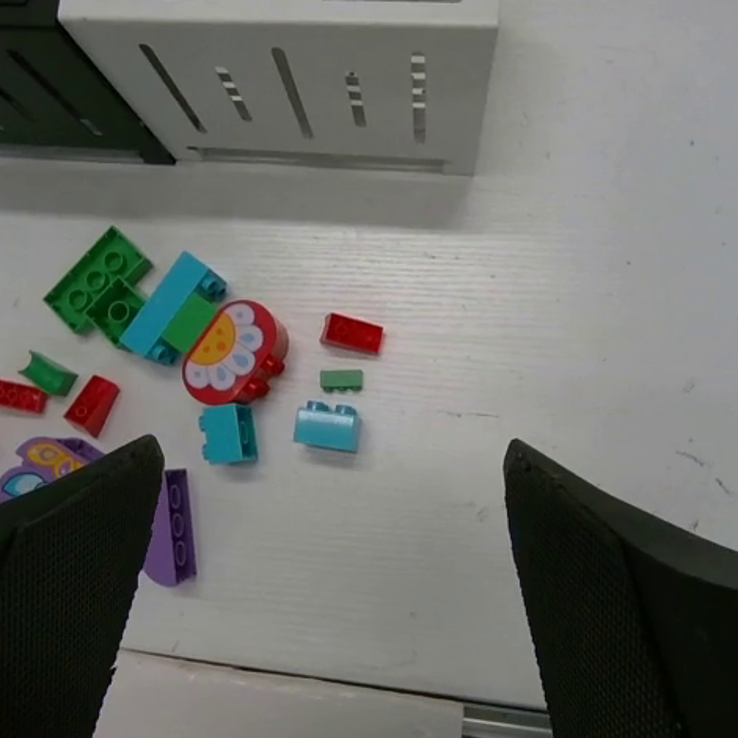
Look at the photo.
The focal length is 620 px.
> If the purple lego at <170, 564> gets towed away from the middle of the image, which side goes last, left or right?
right
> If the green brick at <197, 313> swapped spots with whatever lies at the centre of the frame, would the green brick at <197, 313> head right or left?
right
